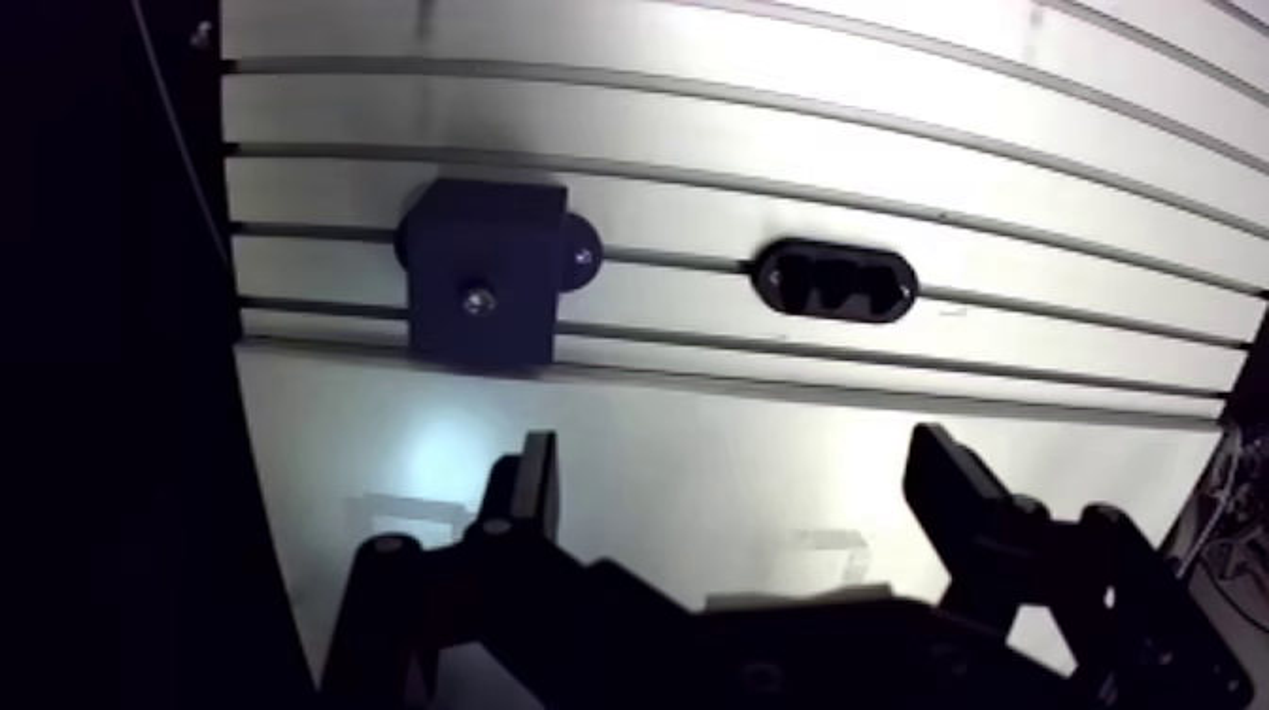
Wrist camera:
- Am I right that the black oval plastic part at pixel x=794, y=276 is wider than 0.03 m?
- Yes.
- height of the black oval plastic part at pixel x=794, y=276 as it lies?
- Around 0.02 m.
